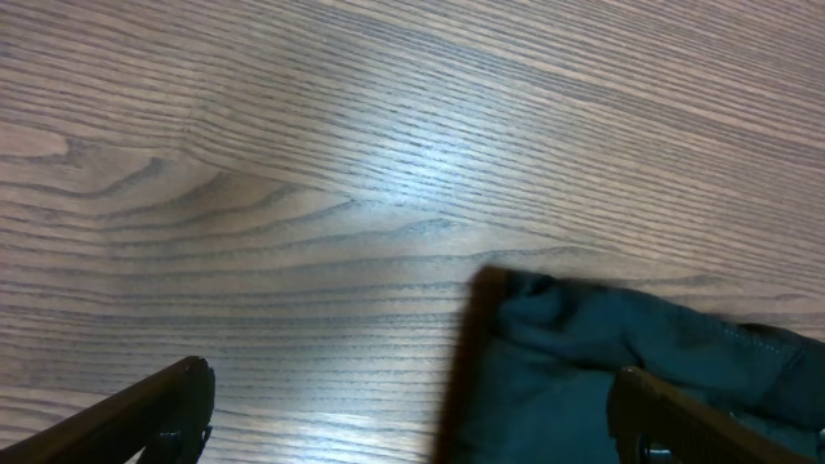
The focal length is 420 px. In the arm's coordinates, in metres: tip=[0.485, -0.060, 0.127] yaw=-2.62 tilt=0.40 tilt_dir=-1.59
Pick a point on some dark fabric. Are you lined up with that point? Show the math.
Dark fabric: pixel (574, 330)
Going straight down, the gripper lands at: (360, 267)
Gap right in the picture ~ 0.124 m
Gap up in the picture ~ -0.041 m
Picture right, in the arm's axes = (cos(yaw), sin(yaw)) = (cos(-2.62), sin(-2.62)) = (-0.867, -0.498)
Picture up, in the arm's axes = (-sin(yaw), cos(yaw)) = (0.498, -0.867)
Move = gap right * picture right + gap up * picture up = 0.124 * (-0.867, -0.498) + (-0.041) * (0.498, -0.867) = (-0.128, -0.026) m
Goal = tip + move = (0.485, -0.060) + (-0.128, -0.026) = (0.357, -0.086) m
Distance to move = sqrt((-0.128)**2 + (-0.026)**2) = 0.131 m
Lined up (within 0.02 m)? 0.131 >= 0.02, so no
